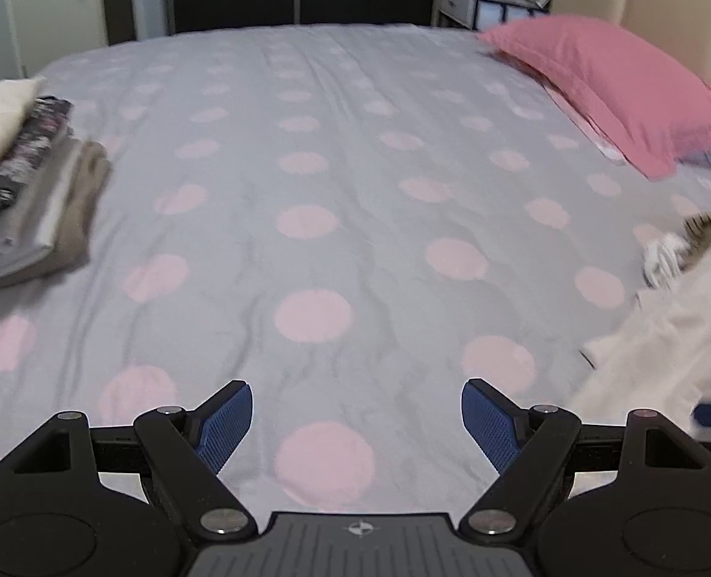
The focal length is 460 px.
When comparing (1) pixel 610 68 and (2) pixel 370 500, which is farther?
(1) pixel 610 68

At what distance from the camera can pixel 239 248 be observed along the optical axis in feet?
1.666

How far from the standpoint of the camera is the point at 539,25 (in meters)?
1.041

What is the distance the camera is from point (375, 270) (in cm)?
49.7

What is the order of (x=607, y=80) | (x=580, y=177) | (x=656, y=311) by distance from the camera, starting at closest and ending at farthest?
(x=656, y=311)
(x=580, y=177)
(x=607, y=80)

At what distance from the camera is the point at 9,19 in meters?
1.588

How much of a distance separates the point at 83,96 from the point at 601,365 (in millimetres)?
1161

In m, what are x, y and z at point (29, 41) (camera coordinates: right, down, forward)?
(-1.729, -1.294, 1.691)

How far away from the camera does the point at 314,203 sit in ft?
1.910

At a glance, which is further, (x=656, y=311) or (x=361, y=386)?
(x=656, y=311)

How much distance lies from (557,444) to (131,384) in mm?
376

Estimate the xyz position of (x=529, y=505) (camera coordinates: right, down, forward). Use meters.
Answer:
(0.028, 0.035, 0.064)

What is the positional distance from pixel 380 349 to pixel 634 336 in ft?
0.949

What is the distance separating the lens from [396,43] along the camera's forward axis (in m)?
1.236

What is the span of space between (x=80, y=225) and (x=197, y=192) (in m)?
0.173

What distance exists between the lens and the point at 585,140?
822mm

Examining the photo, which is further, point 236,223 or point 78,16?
point 78,16

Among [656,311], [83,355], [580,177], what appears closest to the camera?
[83,355]

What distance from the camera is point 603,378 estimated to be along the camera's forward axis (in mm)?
399

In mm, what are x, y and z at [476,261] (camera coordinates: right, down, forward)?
(141, -31, 519)

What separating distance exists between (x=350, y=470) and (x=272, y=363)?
0.389 feet

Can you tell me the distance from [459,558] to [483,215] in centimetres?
57.5

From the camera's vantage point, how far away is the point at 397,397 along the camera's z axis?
0.378 metres
